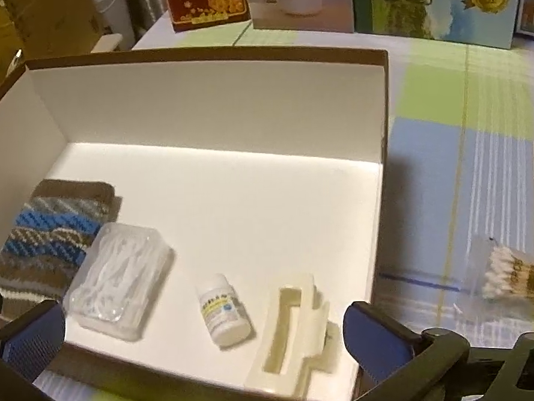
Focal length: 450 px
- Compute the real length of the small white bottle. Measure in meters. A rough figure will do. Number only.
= 0.05
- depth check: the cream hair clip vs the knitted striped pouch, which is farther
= knitted striped pouch
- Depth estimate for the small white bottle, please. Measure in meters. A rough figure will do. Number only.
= 0.29
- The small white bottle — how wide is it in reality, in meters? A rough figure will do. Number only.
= 0.03
